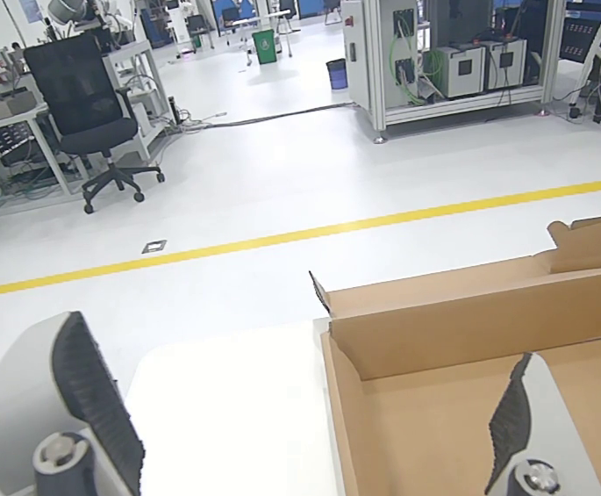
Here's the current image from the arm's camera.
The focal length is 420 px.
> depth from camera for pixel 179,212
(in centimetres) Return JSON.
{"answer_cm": 264.2}
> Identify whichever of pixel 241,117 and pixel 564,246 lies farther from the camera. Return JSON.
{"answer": "pixel 241,117"}
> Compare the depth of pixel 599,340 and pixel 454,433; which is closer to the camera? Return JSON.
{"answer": "pixel 454,433"}
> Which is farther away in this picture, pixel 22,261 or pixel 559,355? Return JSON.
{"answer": "pixel 22,261"}
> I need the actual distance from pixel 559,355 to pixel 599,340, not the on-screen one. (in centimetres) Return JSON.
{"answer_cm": 4.4}
